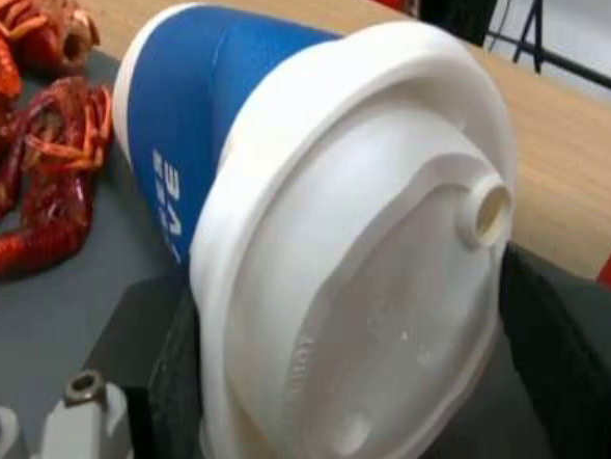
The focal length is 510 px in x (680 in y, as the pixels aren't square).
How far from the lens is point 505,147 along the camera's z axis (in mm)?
122

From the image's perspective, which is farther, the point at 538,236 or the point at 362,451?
the point at 538,236

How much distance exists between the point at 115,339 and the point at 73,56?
177mm

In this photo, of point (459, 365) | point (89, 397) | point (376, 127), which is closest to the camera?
point (89, 397)

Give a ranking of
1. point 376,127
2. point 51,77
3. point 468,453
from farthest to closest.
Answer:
point 51,77 → point 468,453 → point 376,127

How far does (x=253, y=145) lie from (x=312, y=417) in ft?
0.137

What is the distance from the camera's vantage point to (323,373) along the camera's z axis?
3.83 inches

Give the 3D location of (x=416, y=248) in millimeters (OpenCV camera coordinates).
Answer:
(23, 3, 103)

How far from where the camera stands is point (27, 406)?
0.124m

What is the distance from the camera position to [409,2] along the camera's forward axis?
2157mm

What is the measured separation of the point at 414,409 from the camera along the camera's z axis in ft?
0.375

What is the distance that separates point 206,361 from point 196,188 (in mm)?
45

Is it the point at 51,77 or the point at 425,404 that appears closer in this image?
the point at 425,404

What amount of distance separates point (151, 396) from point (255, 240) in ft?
0.093

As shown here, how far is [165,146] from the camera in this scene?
0.473 ft

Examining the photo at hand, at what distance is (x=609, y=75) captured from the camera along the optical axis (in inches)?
85.81

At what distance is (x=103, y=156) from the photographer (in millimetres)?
190

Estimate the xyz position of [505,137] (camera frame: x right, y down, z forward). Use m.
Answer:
(0.049, -0.017, 0.121)

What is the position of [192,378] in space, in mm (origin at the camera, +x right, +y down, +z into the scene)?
(-22, 22, 97)

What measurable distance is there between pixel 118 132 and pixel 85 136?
1.7 centimetres

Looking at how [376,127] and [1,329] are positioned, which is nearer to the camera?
[376,127]

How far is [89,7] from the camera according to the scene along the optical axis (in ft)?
0.949
